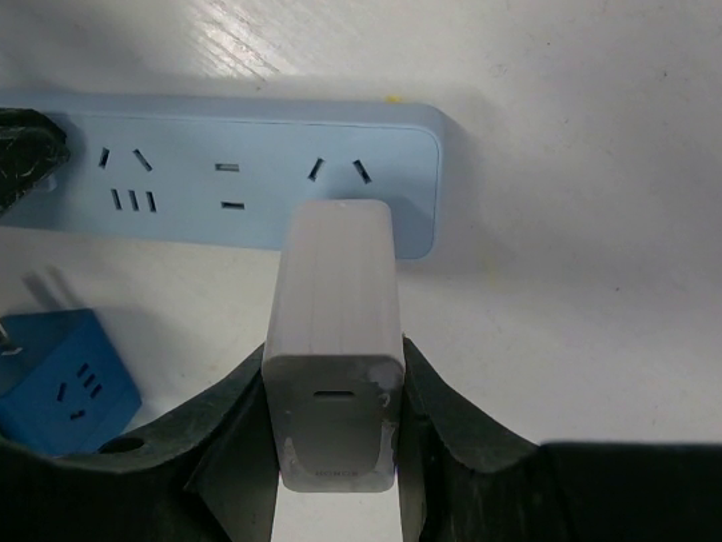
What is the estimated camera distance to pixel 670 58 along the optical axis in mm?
146

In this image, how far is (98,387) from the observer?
0.239 m

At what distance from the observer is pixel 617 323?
194mm

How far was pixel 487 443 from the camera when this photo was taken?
74 millimetres

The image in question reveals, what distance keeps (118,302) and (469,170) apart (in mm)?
164

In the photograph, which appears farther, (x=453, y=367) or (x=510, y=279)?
(x=453, y=367)

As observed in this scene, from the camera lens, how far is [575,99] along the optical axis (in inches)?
6.14

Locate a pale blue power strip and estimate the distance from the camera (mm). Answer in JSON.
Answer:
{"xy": [255, 183], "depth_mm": 159}

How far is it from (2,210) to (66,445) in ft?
0.370

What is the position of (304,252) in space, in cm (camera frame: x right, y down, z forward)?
(-1.3, -0.4, 12.6)

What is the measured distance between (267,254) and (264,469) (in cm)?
10.8

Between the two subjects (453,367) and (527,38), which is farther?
(453,367)

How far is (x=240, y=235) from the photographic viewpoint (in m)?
0.170

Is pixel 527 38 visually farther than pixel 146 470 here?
Yes

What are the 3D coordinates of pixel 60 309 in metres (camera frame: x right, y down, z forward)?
(-0.141, 0.018, 0.244)

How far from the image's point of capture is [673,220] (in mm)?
170

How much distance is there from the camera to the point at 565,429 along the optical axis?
22.7 cm

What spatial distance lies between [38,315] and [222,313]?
9.5cm
